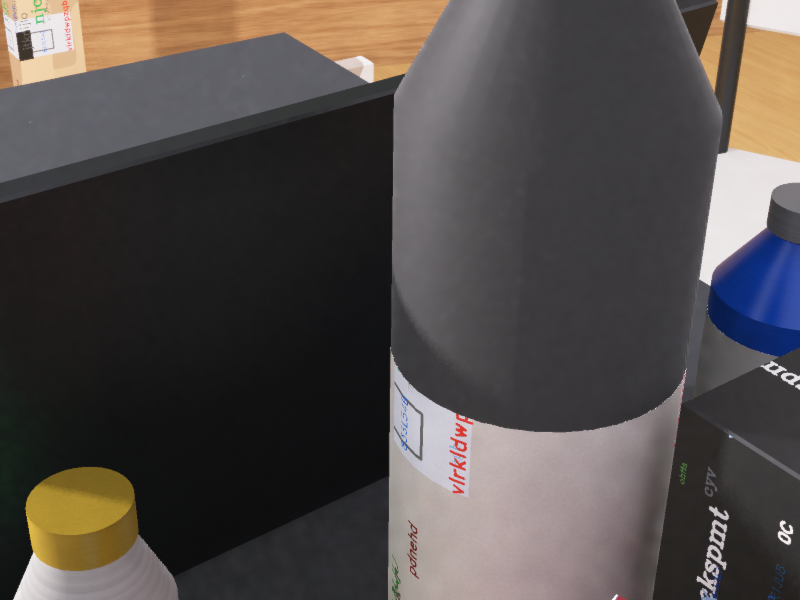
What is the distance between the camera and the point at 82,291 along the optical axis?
0.401 metres

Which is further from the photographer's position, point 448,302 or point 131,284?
point 131,284

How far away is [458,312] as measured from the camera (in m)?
0.352

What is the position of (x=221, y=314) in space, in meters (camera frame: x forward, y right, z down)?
(0.448, -0.060, 0.005)

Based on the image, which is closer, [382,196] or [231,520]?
[382,196]

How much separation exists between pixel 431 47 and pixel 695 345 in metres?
0.382

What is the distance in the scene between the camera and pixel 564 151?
0.321m

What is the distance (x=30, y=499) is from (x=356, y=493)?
224mm

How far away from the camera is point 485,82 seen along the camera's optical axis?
0.326 metres

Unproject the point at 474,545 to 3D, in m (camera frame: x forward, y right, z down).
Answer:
(0.387, 0.022, 0.071)

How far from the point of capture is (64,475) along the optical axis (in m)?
0.384

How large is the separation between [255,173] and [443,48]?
0.098m

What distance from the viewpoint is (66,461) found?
1.465 feet

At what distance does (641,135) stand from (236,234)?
0.503 ft

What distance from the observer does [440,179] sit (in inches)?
13.27

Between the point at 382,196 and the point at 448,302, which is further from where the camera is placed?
the point at 382,196

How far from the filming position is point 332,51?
3217 mm

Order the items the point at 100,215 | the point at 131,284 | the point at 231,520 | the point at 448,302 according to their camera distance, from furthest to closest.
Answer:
the point at 231,520 → the point at 131,284 → the point at 100,215 → the point at 448,302

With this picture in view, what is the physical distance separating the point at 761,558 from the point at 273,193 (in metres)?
0.186

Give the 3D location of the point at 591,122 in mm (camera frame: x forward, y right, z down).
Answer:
(321, 46, -43)

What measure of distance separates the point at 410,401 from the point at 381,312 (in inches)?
4.98

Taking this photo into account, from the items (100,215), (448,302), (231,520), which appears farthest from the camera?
(231,520)

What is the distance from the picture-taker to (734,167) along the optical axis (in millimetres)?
1707
